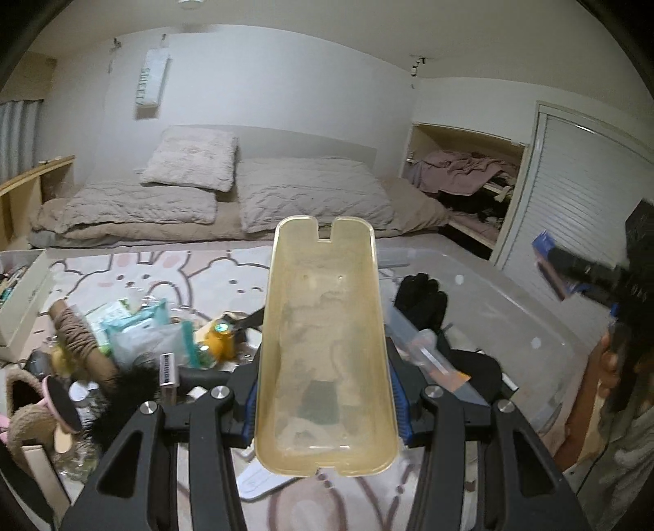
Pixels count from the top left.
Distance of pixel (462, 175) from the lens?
42.6 in

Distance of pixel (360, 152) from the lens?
51.7 in

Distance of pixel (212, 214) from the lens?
31.9 in

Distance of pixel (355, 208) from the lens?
39.8 in

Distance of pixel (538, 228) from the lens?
29.7 in

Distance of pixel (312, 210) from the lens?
37.0 in

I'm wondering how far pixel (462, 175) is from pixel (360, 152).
23.2 in

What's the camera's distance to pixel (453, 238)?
49.4 in

